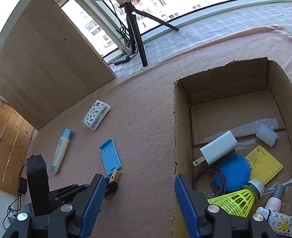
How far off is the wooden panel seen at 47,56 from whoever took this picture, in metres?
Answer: 0.432 metres
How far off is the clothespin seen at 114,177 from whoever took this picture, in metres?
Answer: 0.268 metres
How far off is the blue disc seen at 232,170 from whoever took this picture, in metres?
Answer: 0.167 metres
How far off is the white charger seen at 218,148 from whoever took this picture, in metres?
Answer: 0.176 metres
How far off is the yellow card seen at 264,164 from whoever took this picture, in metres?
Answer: 0.158 metres
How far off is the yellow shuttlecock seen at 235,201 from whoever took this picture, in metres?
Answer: 0.126 metres
